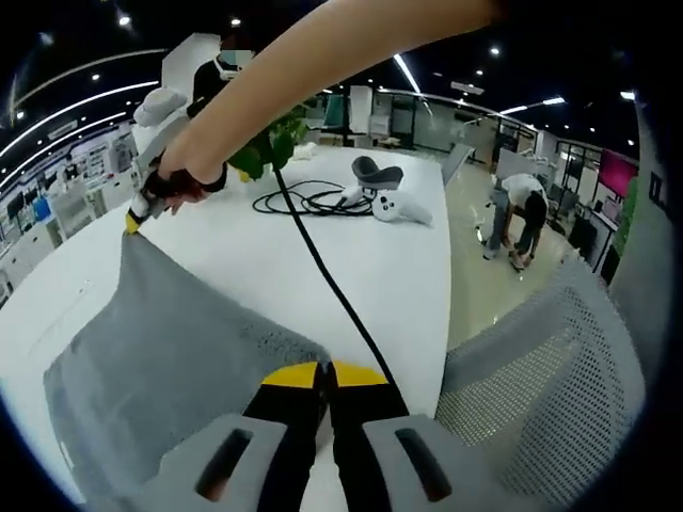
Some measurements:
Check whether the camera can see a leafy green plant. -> Yes
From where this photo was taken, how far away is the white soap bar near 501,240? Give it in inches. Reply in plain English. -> I can't tell, because I don't see any white soap bar.
